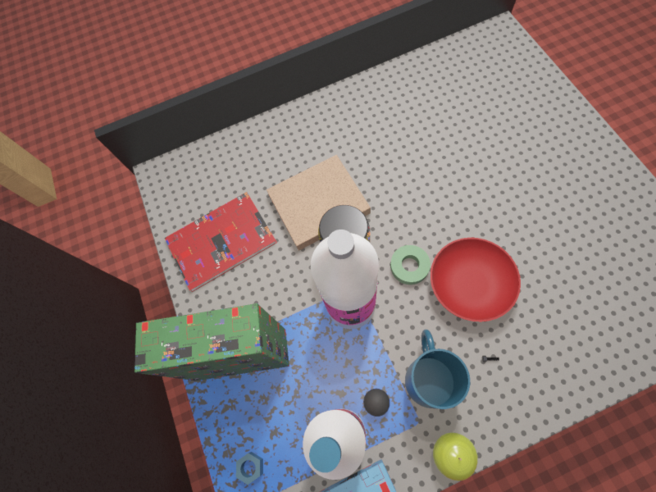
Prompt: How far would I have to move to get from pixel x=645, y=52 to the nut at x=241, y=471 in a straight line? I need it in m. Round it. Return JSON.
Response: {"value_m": 2.01}

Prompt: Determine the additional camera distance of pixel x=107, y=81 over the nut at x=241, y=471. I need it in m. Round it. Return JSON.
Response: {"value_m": 1.16}

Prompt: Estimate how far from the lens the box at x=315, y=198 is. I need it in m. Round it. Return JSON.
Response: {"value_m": 0.80}

